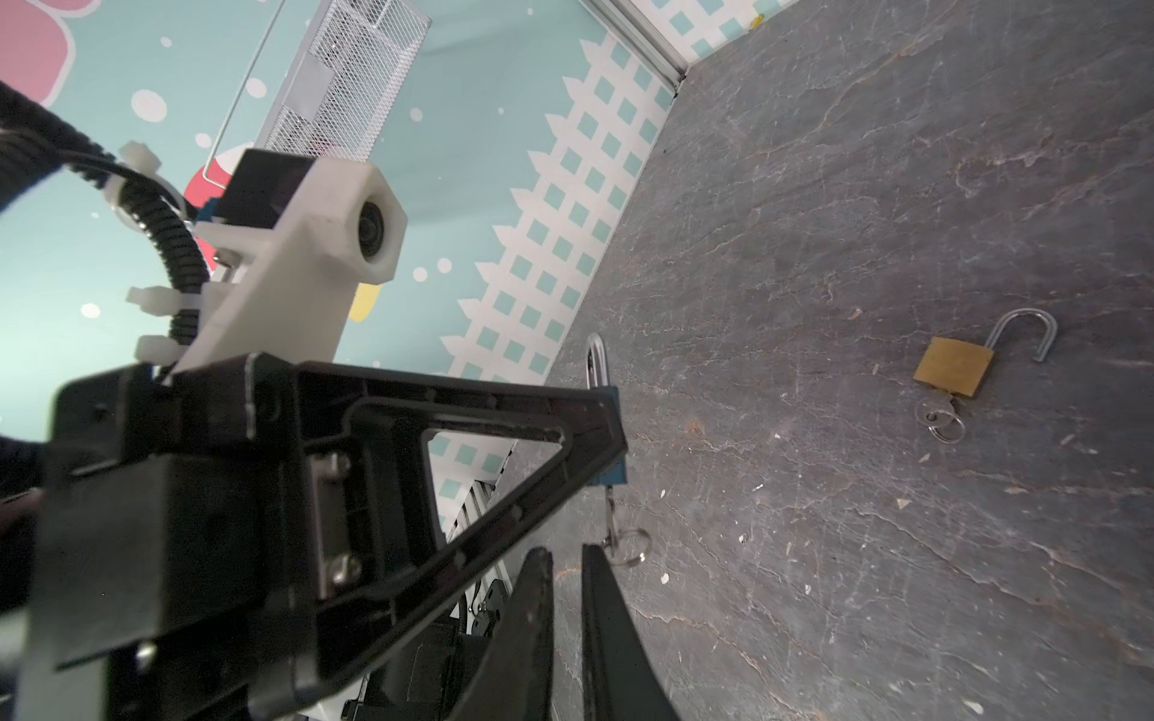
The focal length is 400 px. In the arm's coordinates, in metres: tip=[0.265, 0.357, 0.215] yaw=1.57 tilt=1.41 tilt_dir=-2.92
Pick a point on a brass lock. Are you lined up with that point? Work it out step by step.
Brass lock: at (955, 362)
Where the gripper would land, going straight down: (934, 678)
Error right in the image ≈ 0.084 m
Error up in the image ≈ 0.108 m
Image right, in the arm's axes = (cos(yaw), sin(yaw)) = (cos(1.57), sin(1.57)) = (0.001, 1.000)
Image up, in the arm's axes = (-sin(yaw), cos(yaw)) = (-1.000, 0.001)
Move = error right × image right + error up × image up = 0.084 × (0.001, 1.000) + 0.108 × (-1.000, 0.001) = (-0.108, 0.084) m
Goal = tip + move = (0.265, 0.357) + (-0.108, 0.084) = (0.157, 0.441) m
Distance to move = √((-0.108)² + 0.084²) = 0.137 m
Lined up (within 0.02 m)? 0.137 ≥ 0.02, so no
